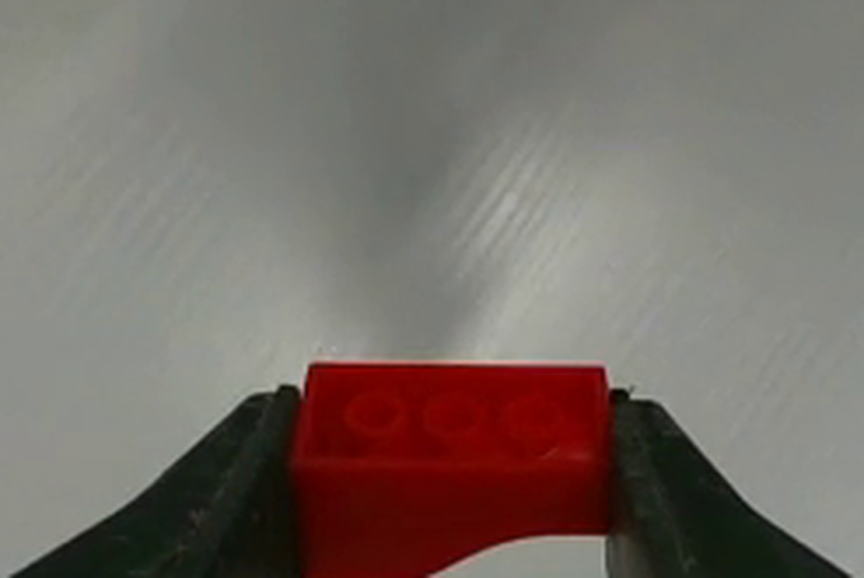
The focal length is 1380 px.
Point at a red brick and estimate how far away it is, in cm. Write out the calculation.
Pixel: (456, 450)
Endpoints: (452, 366), (452, 565)
Span in the image = 565 - 366 = 199 px
True span: about 2.0 cm
Depth = focal length * true span / span in the image = 1380 * 2.0 / 199 = 13.9 cm
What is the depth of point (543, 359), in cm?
36.1
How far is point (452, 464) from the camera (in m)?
0.13
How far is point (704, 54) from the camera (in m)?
0.40
